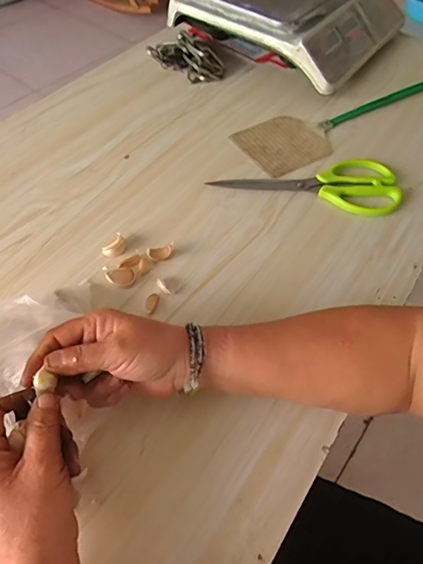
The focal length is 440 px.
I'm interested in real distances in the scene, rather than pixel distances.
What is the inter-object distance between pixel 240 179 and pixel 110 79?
11.80 inches

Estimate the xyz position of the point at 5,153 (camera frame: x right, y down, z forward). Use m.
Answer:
(-0.279, -0.174, 0.580)

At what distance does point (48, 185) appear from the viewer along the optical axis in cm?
55.4

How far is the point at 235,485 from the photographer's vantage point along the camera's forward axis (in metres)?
0.372

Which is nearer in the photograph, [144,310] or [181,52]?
[144,310]

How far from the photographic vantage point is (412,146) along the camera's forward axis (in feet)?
2.073

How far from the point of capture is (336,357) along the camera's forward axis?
0.366 metres

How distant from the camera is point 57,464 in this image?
11.93 inches

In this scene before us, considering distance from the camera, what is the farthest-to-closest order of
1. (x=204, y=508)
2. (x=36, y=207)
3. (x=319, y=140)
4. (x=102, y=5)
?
(x=102, y=5)
(x=319, y=140)
(x=36, y=207)
(x=204, y=508)

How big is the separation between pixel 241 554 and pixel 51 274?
12.45 inches

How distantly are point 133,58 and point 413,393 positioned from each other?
63.0cm

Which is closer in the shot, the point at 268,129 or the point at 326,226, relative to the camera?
the point at 326,226

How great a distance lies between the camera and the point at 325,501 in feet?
1.769

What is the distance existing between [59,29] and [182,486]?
8.111 feet

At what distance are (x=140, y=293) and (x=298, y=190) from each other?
24.6 cm

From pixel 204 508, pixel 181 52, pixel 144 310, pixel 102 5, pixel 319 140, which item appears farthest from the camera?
pixel 102 5

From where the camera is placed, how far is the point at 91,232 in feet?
1.689

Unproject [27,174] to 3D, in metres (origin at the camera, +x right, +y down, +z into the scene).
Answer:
(-0.241, -0.142, 0.565)

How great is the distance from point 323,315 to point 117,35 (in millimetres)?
2180

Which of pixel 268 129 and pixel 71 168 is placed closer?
pixel 71 168

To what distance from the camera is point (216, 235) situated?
52.1 centimetres

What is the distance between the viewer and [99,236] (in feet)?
1.674

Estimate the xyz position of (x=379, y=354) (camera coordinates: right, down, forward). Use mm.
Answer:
(138, 59, 367)
